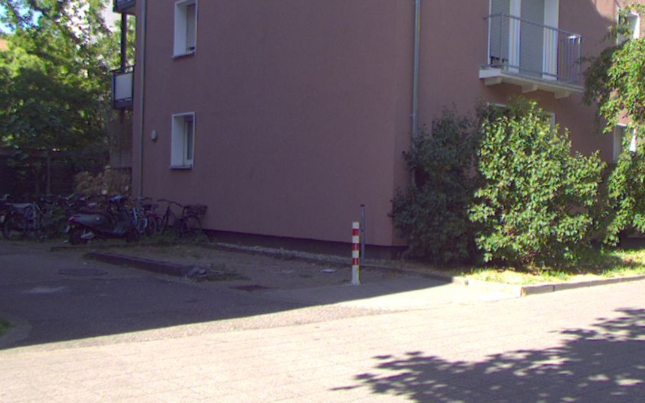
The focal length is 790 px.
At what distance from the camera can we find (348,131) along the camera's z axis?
15212 mm

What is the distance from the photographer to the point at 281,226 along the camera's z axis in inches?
662

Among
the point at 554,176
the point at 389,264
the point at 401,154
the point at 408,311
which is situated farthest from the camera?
the point at 401,154

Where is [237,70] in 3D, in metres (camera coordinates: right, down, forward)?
(-1.95, -2.89, 18.12)

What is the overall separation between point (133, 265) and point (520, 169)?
6.72 meters

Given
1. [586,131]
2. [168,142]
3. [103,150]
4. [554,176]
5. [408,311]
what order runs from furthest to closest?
1. [103,150]
2. [168,142]
3. [586,131]
4. [554,176]
5. [408,311]

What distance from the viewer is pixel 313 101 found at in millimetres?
16035

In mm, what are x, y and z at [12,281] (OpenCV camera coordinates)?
(-4529, 1122, 11585)

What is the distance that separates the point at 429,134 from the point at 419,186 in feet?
3.38

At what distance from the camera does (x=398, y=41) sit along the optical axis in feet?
46.7

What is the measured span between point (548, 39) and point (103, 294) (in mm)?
11817

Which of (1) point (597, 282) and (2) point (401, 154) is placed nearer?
(1) point (597, 282)

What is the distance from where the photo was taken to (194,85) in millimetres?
19540

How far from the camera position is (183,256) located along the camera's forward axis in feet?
50.4

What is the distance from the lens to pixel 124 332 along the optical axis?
7.61 meters

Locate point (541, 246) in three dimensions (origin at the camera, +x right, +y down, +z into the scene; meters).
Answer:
(3.71, 0.73, 13.22)

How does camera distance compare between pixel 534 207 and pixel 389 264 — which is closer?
pixel 534 207

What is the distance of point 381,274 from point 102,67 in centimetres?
1792

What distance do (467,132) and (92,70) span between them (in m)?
18.2

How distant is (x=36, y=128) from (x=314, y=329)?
61.0ft

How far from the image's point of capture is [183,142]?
807 inches

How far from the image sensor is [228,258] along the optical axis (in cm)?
1500

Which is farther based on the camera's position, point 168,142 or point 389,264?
point 168,142
